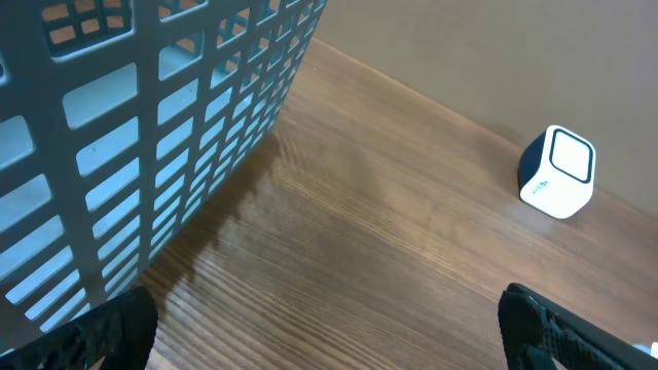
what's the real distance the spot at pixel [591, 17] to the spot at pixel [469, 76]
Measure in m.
0.182 m
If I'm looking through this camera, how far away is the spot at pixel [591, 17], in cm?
48.5 cm
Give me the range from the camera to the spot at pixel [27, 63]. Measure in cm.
7.4 cm
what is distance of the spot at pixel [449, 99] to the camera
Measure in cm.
63.7 cm
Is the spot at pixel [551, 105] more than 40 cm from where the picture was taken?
yes
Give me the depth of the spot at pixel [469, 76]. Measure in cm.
59.7 cm
